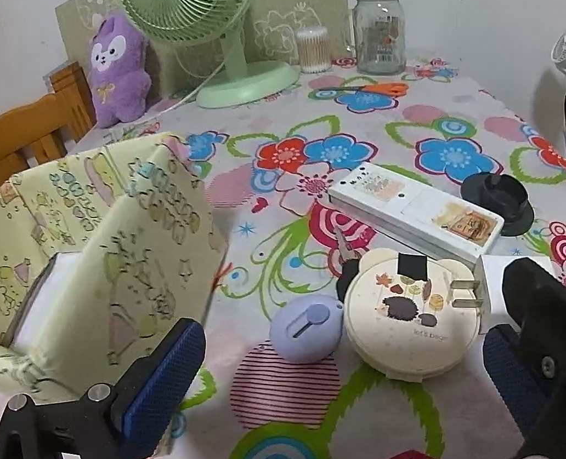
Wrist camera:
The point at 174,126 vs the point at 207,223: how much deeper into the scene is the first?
10.0 inches
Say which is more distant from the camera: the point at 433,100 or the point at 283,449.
The point at 433,100
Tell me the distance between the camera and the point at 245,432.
5.8 inches
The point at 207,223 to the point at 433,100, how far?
12.9 inches
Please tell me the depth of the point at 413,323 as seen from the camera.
6.3 inches
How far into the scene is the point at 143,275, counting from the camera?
5.8 inches
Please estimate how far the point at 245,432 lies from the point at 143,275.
3.6 inches
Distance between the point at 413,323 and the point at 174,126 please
17.2 inches
